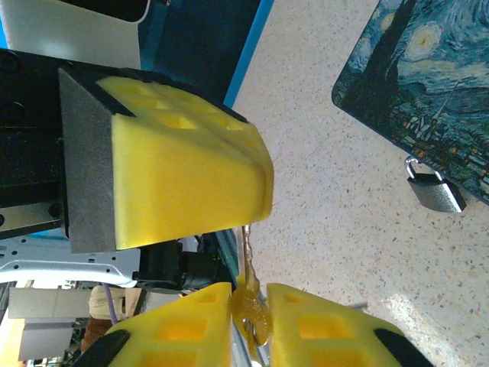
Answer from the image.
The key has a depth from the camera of 9.0 centimeters.
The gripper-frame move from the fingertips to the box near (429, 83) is 10.7 centimeters right, 4.9 centimeters up and 11.7 centimeters forward.
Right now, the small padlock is 18.1 centimeters from the gripper tips.
